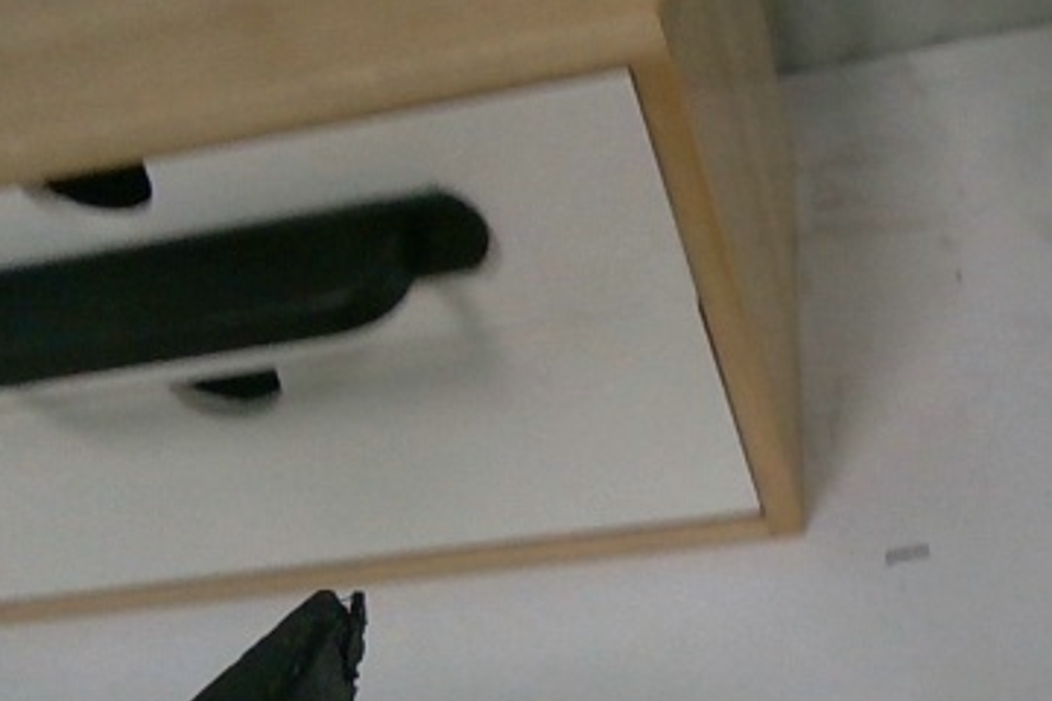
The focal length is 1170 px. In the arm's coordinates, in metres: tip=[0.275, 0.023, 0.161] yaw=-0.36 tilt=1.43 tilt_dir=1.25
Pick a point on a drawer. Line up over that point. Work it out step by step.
Drawer: at (539, 159)
Where the gripper would land: below the picture
Offset right in the picture: about -0.066 m
Offset up in the picture: about 0.209 m
Picture right, in the arm's axes = (cos(yaw), sin(yaw)) = (cos(-0.36), sin(-0.36)) = (0.936, -0.352)
Picture up, in the arm's axes = (-sin(yaw), cos(yaw)) = (0.352, 0.936)
Move = offset right * picture right + offset up * picture up = -0.066 * (0.936, -0.352) + 0.209 * (0.352, 0.936) = (0.012, 0.219) m
New position = tip + move = (0.275, 0.023) + (0.012, 0.219) = (0.287, 0.242) m
Distance to move = sqrt(0.012^2 + 0.219^2) = 0.219 m
Lined up before the move (within 0.02 m)? 0.219 >= 0.02, so no
